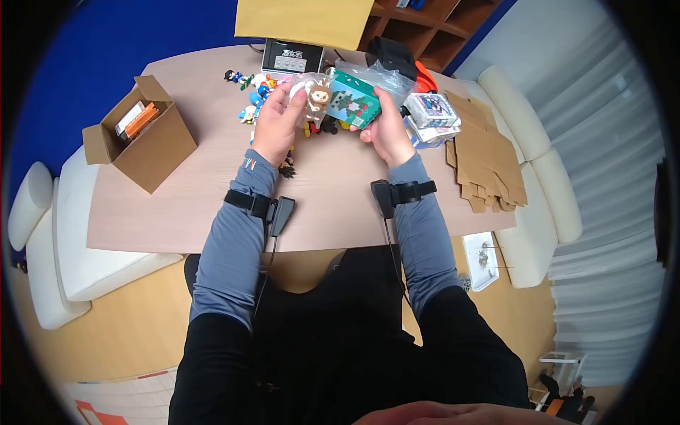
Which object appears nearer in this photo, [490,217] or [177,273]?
[490,217]

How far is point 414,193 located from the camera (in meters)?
0.364

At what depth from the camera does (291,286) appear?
4.225 ft

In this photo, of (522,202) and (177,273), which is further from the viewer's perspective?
(177,273)

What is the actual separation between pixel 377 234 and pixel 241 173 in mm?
285

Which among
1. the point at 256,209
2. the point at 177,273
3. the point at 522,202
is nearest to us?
the point at 256,209

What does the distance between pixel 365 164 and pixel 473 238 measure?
1396mm

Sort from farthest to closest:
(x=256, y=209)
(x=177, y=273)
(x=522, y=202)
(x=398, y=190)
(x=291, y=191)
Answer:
(x=177, y=273) > (x=522, y=202) > (x=291, y=191) > (x=398, y=190) > (x=256, y=209)

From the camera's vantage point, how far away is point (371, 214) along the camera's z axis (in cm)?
44.9

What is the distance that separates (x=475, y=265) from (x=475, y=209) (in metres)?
1.142

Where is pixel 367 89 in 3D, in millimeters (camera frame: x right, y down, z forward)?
(51, -217, 338)

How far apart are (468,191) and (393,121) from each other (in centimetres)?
33.3

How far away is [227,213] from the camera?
0.302m

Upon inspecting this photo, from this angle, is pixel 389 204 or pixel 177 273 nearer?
pixel 389 204

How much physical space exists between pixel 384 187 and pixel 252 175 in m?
0.225

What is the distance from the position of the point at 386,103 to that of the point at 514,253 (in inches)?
76.80

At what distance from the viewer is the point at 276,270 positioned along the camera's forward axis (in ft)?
3.643

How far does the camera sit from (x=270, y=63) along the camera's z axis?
44.5 centimetres

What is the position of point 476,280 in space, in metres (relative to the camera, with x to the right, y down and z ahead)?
(1.045, 0.518, 1.347)

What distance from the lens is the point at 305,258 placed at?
1192 mm

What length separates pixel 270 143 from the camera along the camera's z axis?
30.4cm

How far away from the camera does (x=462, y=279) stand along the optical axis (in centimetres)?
134.2

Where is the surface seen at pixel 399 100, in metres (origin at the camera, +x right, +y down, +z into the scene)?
(0.162, -0.301, 0.515)
